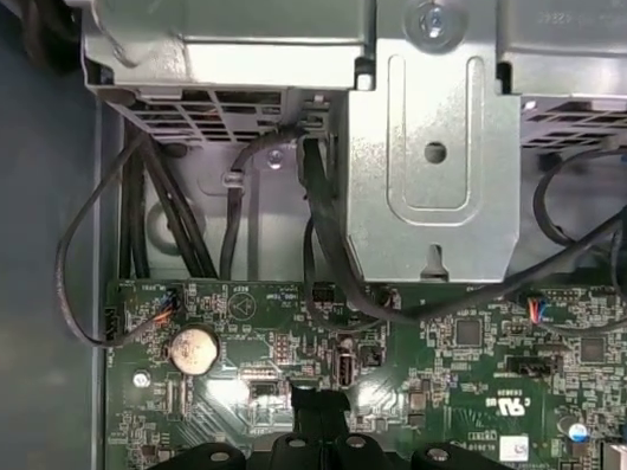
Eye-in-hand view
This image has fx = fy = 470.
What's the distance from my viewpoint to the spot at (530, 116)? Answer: 16.2 cm
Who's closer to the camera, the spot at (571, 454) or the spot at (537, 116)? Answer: The spot at (537, 116)
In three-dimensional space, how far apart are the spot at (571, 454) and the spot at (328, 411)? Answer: 15.1 cm
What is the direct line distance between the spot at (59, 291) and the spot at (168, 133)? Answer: 7.8 cm
